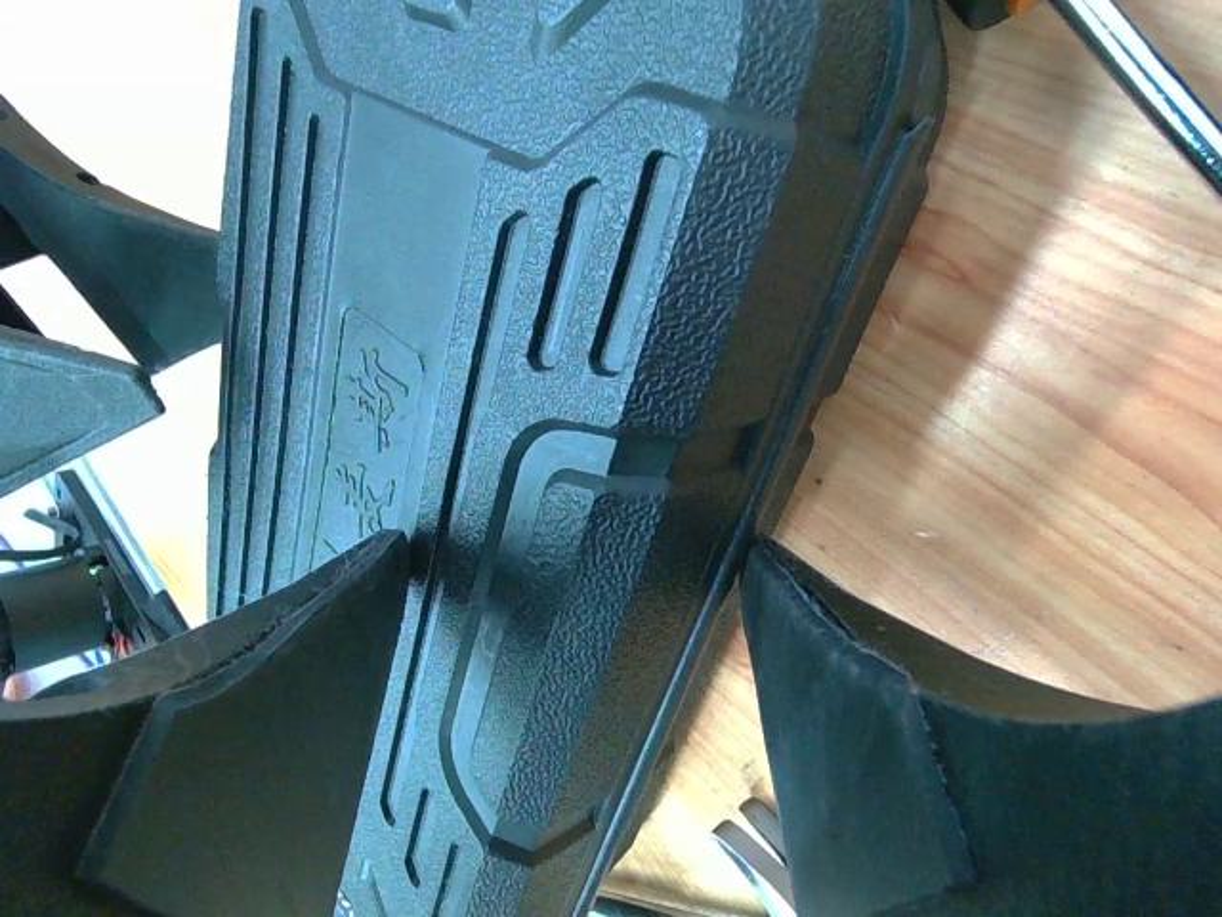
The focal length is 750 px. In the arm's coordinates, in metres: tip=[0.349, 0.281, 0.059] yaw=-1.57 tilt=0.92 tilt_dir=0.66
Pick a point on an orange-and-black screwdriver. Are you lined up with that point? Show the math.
Orange-and-black screwdriver: pixel (1110, 33)
Spot straight below the gripper: (573, 550)
Offset right in the picture ≈ 0.078 m
Offset up in the picture ≈ 0.088 m
Picture right, in the arm's axes = (cos(yaw), sin(yaw)) = (cos(-1.57), sin(-1.57)) = (0.001, -1.000)
Picture up, in the arm's axes = (-sin(yaw), cos(yaw)) = (1.000, 0.001)
Move = offset right · picture right + offset up · picture up = 0.078 · (0.001, -1.000) + 0.088 · (1.000, 0.001) = (0.088, -0.078) m
New position = tip + move = (0.349, 0.281) + (0.088, -0.078) = (0.437, 0.203) m
Length of the move = √(0.088² + (-0.078)²) = 0.118 m
Lined up (within 0.02 m)? 0.118 ≥ 0.02, so no
